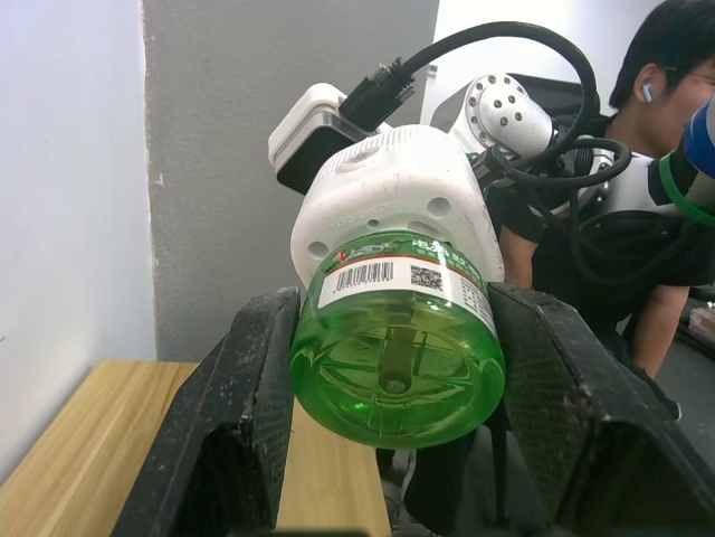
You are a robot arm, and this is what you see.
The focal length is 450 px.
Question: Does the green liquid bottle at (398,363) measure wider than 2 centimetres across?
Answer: yes

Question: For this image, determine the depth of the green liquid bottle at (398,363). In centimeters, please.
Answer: roughly 8.3 centimetres

